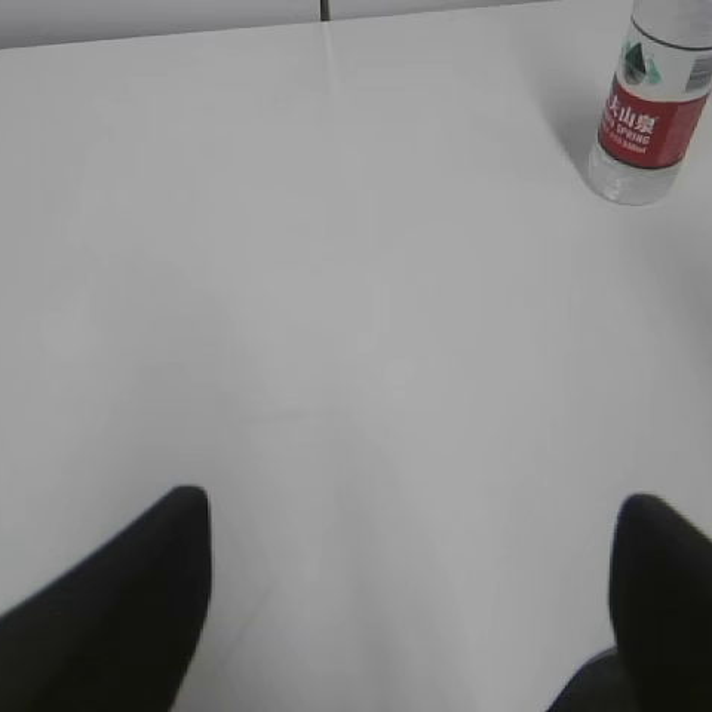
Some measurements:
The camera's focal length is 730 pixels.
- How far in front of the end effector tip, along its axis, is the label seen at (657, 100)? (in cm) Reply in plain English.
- For the fingertips to be even with the label seen at (657, 100), the arm must advance 33.0 centimeters.
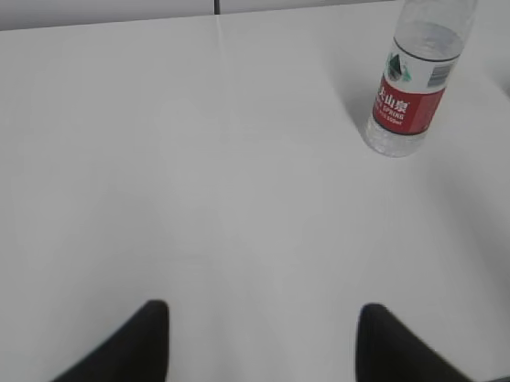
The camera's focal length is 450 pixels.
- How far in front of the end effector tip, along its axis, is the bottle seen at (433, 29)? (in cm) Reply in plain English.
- For the fingertips to be even with the bottle seen at (433, 29), the arm must advance 30.5 centimeters.
